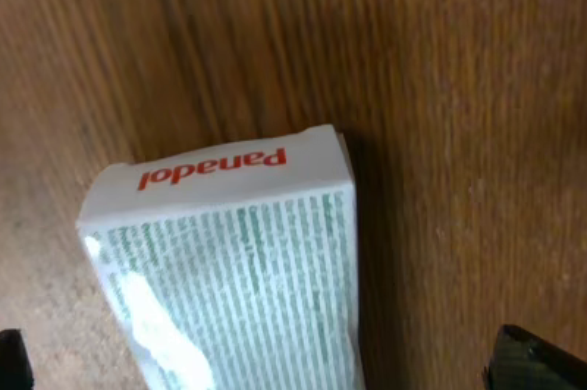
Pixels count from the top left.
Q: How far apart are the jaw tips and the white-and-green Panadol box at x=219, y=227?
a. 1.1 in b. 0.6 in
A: a
